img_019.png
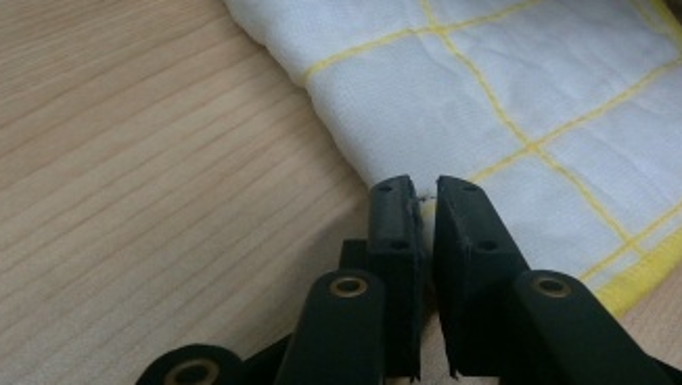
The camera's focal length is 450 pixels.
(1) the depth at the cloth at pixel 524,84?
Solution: I'd estimate 0.128m.
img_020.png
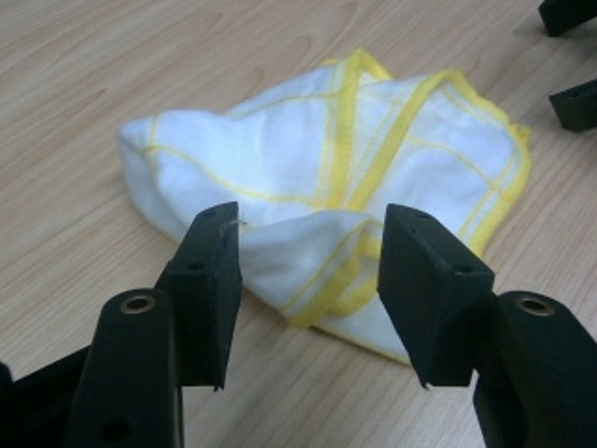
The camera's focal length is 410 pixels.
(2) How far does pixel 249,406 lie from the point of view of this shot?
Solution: Roughly 0.146m.
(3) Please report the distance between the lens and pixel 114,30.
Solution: Depth: 0.263m.
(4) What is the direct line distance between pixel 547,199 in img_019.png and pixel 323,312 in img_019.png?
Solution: Close to 0.064m.
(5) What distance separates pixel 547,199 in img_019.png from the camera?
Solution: 0.102m.
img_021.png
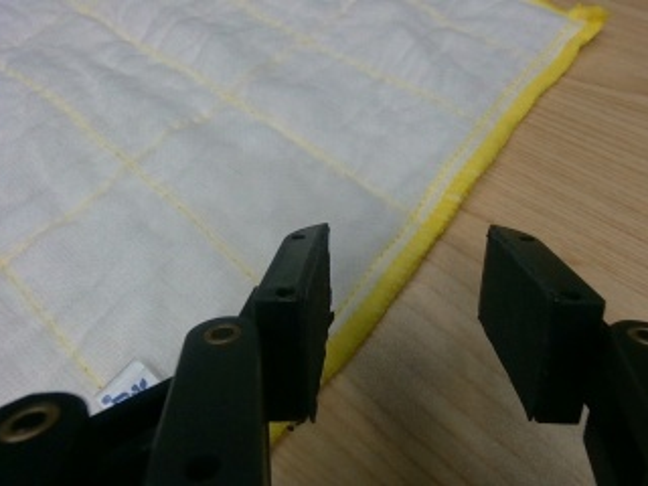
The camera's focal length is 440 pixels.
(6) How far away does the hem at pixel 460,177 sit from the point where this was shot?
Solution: 0.145m, roughly.
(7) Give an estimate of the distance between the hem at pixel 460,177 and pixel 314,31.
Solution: About 0.098m, straight-line.
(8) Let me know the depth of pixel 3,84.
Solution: Its depth is about 0.187m.
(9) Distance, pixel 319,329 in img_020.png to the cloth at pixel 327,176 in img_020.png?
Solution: Roughly 0.062m in a straight line.
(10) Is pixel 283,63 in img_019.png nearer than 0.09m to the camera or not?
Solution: No.
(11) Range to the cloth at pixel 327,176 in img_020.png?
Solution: The depth is 0.166m.
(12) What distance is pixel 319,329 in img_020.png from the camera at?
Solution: It's roughly 0.162m from the lens.
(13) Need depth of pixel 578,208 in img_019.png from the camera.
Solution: It's about 0.101m away.
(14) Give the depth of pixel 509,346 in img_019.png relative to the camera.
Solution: Roughly 0.067m.
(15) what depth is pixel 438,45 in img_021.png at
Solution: Around 0.182m.
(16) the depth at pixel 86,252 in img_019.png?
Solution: I'd say 0.105m.
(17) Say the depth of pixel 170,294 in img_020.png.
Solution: Pixel 170,294 in img_020.png sits about 0.073m away.
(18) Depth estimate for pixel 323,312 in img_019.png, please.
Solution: Roughly 0.066m.
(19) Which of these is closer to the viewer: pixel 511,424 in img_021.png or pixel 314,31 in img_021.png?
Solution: pixel 511,424 in img_021.png
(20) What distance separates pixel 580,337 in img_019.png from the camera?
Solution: Approximately 0.055m.
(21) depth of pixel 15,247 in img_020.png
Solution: Around 0.178m.
